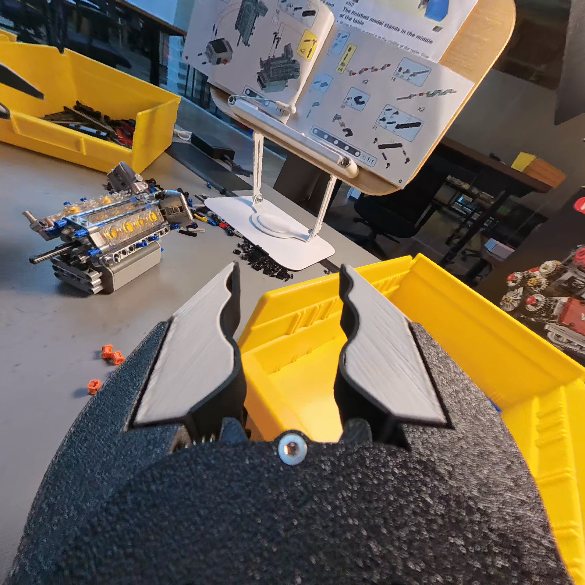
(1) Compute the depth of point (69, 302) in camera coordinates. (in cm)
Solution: 21.4 centimetres.
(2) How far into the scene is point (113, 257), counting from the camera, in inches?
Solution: 7.8 inches.
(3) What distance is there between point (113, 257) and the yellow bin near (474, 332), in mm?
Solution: 397 millimetres.
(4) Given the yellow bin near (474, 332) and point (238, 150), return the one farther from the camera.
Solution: Point (238, 150).
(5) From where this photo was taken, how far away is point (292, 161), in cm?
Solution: 222.6 centimetres.
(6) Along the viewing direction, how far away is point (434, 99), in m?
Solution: 0.278 metres.
